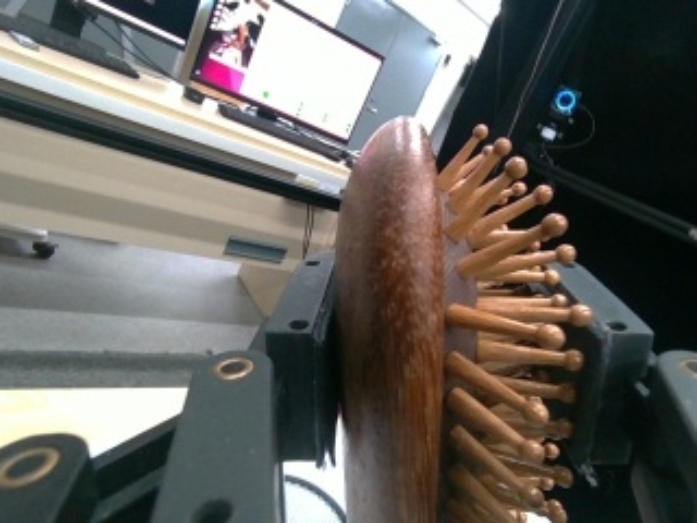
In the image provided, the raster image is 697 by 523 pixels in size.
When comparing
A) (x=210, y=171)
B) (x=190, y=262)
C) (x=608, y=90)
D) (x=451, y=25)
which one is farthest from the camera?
(x=451, y=25)

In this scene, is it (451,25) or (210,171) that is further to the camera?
(451,25)

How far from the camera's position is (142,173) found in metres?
1.321

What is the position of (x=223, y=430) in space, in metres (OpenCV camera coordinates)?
(-0.016, 0.021, 0.061)

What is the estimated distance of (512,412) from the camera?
8.4cm

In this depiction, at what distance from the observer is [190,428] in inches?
2.45

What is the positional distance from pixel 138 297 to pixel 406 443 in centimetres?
188.5

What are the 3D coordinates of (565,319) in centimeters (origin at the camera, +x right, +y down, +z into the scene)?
(4.0, 1.1, 8.4)

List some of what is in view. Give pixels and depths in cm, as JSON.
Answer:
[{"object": "hairbrush", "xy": [393, 327], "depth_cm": 7.3}]

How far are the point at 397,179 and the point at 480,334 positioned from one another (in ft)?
0.111

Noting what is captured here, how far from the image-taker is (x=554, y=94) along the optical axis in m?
1.387

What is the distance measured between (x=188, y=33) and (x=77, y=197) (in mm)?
644

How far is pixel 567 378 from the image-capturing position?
0.274 feet

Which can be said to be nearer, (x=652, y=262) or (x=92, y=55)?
(x=652, y=262)

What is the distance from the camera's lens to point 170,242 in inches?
58.13

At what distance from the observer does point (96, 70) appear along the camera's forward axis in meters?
1.275

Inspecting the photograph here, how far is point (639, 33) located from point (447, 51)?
4.208 m

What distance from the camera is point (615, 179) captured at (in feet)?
4.140
